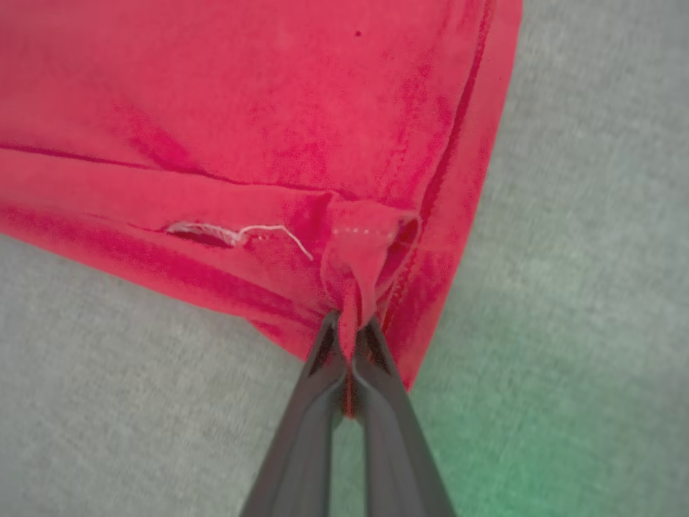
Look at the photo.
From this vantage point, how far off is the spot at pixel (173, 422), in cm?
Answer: Maybe 10.9 centimeters.
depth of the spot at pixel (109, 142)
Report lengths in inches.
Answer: About 4.5 inches.
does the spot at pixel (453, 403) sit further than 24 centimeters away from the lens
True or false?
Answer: false
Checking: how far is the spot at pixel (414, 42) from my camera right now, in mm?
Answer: About 106 millimeters.
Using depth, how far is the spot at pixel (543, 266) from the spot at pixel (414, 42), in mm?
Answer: I get 76 millimeters.
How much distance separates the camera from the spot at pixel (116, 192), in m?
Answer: 0.108 meters, roughly.
